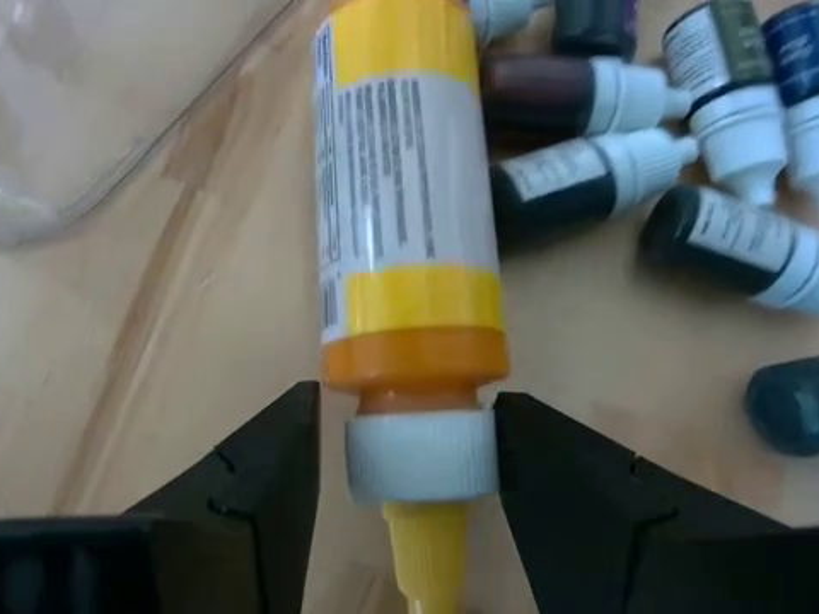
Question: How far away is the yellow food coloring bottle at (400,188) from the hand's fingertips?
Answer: approximately 43 mm

